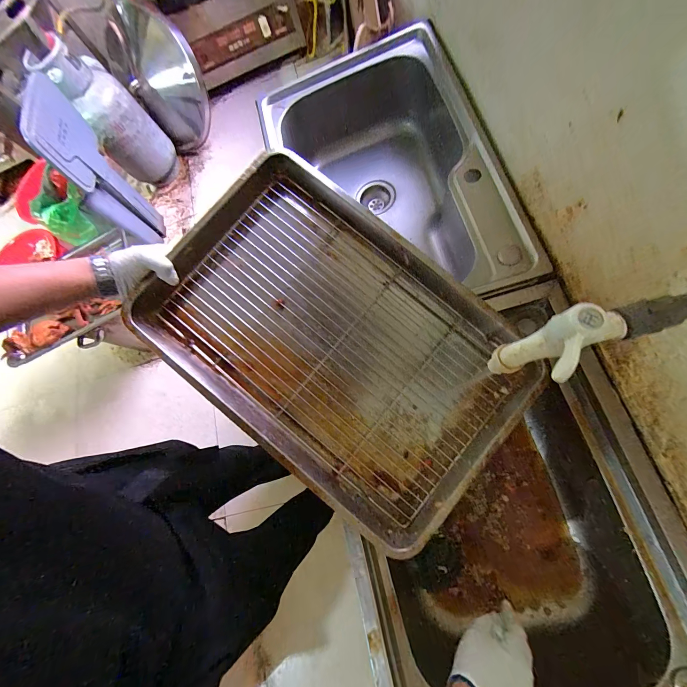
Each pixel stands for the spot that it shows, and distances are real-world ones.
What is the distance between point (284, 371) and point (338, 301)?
15.4 cm

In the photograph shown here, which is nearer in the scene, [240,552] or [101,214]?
[240,552]

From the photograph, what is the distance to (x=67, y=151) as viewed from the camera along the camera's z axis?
1176 mm

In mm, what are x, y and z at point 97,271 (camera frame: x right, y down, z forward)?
(-366, -106, 454)

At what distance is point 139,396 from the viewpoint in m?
1.508

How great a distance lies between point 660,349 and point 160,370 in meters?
1.755

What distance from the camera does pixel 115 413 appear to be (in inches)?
58.53

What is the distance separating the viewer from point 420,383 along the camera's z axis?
0.524m

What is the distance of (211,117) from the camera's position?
1813 mm

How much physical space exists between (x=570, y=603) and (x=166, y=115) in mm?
2477

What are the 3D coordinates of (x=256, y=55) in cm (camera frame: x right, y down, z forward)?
(-49.9, -165.6, 176.0)

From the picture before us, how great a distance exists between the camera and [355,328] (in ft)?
1.734

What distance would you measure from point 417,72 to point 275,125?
415 millimetres

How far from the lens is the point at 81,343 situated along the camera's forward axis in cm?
124.0

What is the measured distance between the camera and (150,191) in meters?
1.807

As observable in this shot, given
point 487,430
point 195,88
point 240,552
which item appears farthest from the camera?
point 195,88

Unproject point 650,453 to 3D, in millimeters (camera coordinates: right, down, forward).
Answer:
(425, 152, 424)

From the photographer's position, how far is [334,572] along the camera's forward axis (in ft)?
3.972

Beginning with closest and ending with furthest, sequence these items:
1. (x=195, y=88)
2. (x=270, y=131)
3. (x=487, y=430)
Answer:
(x=487, y=430)
(x=270, y=131)
(x=195, y=88)

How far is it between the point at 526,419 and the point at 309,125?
37.99 inches

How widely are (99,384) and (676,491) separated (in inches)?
82.71

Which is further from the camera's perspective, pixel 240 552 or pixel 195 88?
pixel 195 88
